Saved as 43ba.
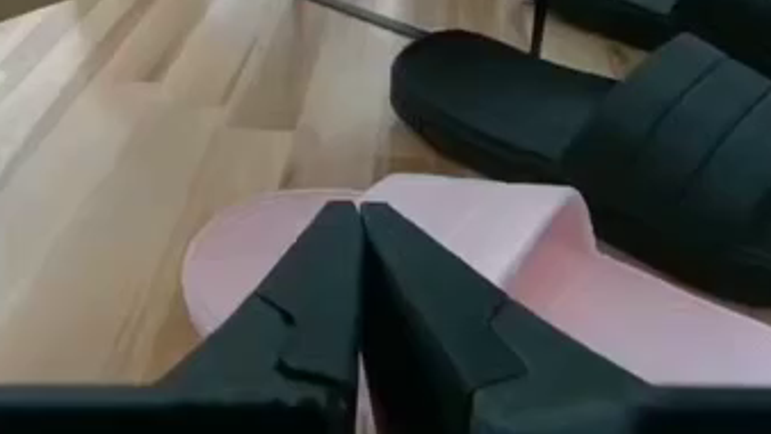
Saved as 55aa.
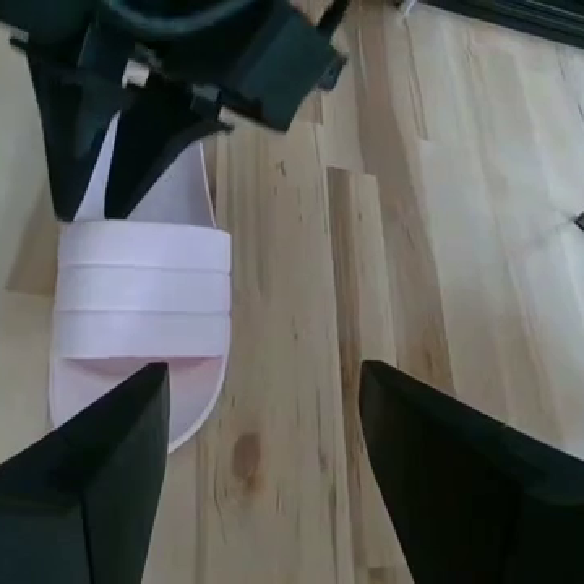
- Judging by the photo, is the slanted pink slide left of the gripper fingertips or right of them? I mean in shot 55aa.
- Left.
